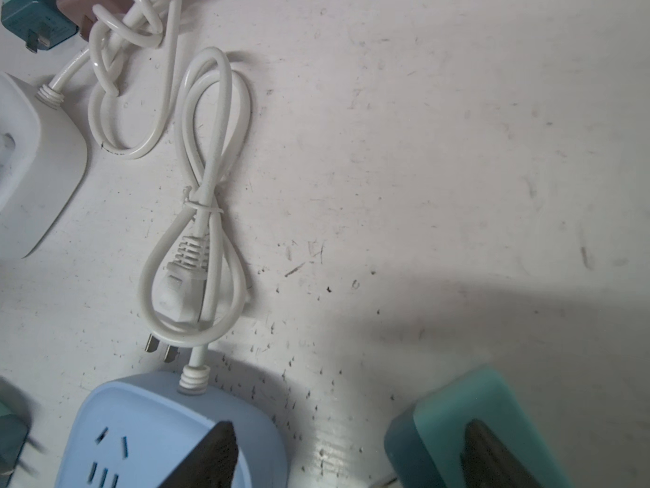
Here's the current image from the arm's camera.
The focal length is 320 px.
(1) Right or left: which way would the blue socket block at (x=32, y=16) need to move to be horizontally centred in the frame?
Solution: Right
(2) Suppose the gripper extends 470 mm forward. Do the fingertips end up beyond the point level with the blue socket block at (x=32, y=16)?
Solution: Yes
